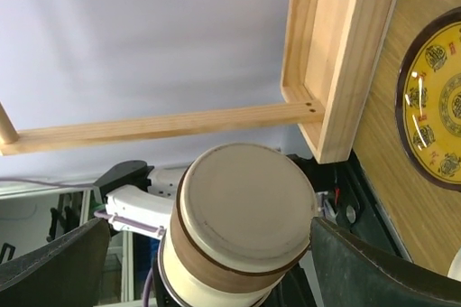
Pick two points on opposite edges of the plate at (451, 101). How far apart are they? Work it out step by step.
True size ≈ 15.1 cm
Opposite edges: (451, 11), (451, 189)
Size in the image = 189 - 11 = 178 px
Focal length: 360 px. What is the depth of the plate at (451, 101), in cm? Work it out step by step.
Depth = focal length × true size / size in the image = 360 × 15.1 / 178 = 30.5 cm
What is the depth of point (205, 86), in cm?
80.0
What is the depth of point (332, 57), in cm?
59.2
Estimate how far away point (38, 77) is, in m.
0.723
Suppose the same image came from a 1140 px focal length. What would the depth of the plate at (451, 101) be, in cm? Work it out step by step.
Depth = focal length × true size / size in the image = 1140 × 15.1 / 178 = 96.7 cm
